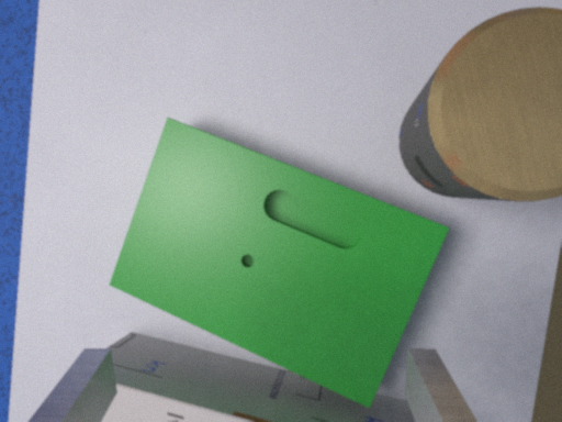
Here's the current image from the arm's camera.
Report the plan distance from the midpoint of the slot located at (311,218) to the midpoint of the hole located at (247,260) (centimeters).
4.9 cm

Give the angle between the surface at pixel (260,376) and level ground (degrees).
90 degrees

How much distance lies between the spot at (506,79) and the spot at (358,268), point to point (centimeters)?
12.9 cm

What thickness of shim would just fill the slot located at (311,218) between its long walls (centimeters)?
2.0 cm

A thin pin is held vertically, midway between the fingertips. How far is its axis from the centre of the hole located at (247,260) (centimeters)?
3.8 cm

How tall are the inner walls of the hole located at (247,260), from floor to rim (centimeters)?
0.8 cm

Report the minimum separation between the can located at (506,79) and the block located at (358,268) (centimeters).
1.7 cm

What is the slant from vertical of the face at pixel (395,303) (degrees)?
90 degrees

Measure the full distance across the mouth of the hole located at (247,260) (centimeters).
0.8 cm

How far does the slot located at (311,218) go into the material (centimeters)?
1.0 cm

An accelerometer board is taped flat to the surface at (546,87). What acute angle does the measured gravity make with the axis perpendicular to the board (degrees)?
0 degrees

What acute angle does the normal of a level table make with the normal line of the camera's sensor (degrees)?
10 degrees

